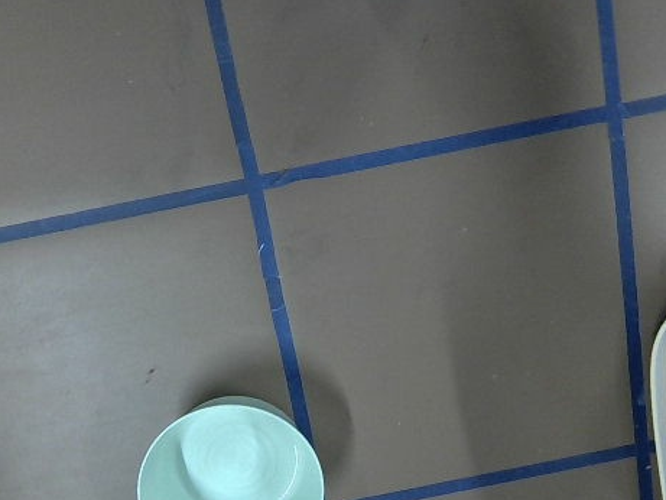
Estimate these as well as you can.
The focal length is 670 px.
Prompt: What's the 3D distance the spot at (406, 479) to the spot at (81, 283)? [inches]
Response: 10.3 inches

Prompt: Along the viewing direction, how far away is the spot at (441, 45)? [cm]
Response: 42.3 centimetres

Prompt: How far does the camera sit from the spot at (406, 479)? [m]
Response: 0.472 metres

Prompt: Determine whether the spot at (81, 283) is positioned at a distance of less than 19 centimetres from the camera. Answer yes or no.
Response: no

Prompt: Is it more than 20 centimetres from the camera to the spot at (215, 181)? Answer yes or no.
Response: yes

